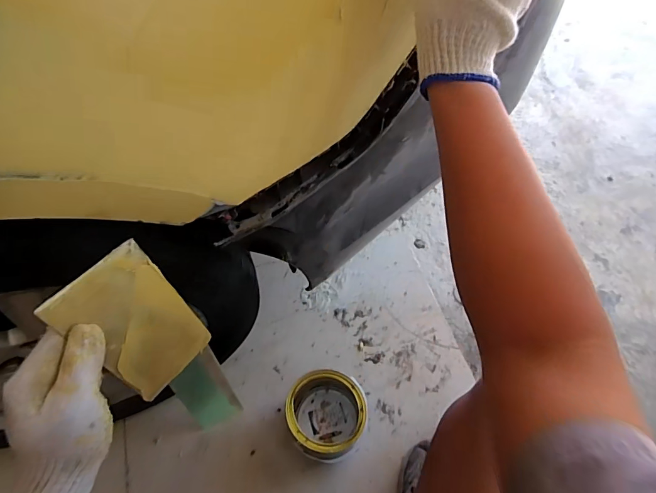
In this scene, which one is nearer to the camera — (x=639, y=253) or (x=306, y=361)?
(x=306, y=361)

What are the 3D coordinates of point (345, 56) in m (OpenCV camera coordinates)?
(0.017, -0.190, 0.398)

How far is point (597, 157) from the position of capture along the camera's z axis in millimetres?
1361

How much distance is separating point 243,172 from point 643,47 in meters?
1.979

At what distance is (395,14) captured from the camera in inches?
15.54

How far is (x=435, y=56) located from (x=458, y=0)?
40mm

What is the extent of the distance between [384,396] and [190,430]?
44.2cm

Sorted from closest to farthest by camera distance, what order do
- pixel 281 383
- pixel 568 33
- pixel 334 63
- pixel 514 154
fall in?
pixel 514 154, pixel 334 63, pixel 281 383, pixel 568 33

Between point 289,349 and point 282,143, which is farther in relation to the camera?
point 289,349

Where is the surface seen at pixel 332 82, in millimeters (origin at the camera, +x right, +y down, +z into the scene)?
(4, -169, 410)

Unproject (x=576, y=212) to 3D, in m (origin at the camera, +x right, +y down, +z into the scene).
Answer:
(0.754, -0.104, 1.204)

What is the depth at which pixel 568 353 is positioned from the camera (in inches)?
11.72

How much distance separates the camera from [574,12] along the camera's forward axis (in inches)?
68.57

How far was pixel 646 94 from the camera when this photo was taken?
4.971 ft

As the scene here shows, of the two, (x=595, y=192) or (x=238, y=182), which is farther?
(x=595, y=192)

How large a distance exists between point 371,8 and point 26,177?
0.331 m

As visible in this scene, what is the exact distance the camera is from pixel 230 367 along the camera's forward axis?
3.117 feet

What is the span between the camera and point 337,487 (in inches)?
31.74

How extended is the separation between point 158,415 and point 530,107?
1.522m

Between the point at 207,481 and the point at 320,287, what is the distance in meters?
0.506

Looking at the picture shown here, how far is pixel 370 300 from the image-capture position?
1.051m

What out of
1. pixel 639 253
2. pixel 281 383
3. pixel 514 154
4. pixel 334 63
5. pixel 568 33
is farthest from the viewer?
pixel 568 33

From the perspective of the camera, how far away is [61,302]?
296 millimetres
